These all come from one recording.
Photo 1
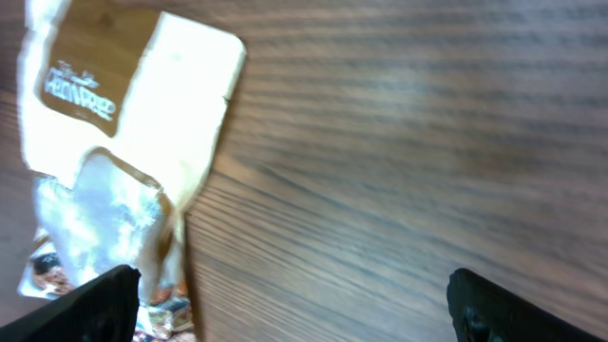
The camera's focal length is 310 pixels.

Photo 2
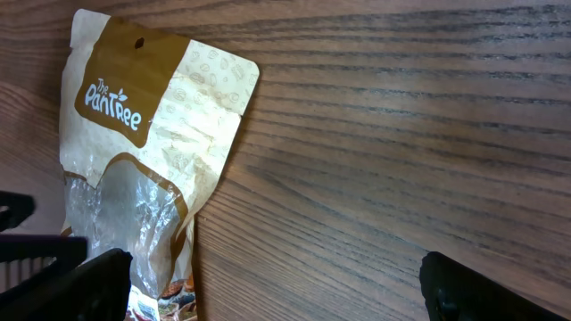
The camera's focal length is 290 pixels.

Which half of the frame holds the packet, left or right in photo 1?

left

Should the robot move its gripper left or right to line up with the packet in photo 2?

left

